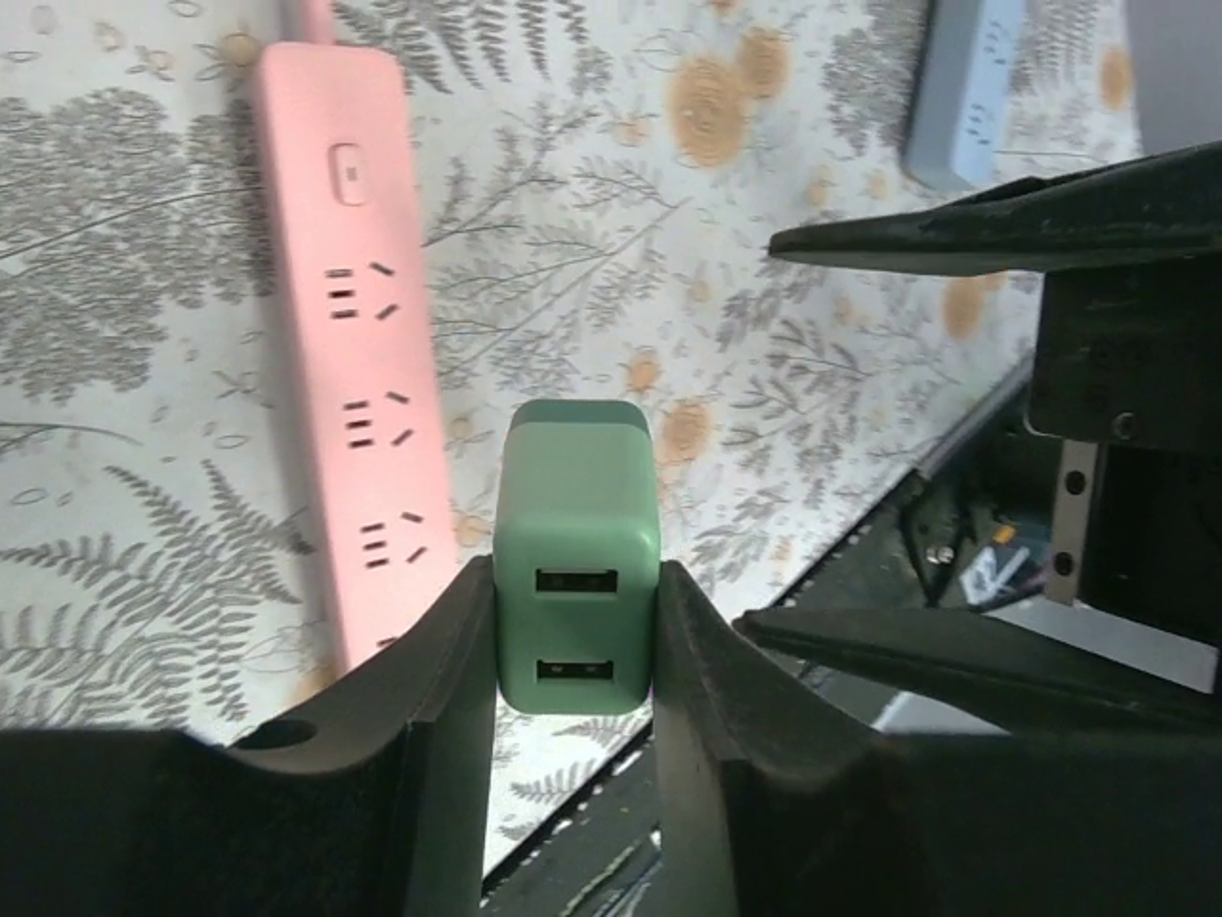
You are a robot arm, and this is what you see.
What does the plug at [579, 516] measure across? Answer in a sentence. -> The real-world width of the plug at [579, 516] is close to 2.5 centimeters.
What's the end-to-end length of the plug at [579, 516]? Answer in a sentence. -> End to end, the plug at [579, 516] spans about 5.5 centimeters.
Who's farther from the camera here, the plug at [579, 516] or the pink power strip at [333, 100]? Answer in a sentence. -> Of the pair the plug at [579, 516] and the pink power strip at [333, 100], the one farther out is the pink power strip.
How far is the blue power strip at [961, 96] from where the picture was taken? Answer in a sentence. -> The distance between the lens and the blue power strip at [961, 96] is 42.1 centimeters.
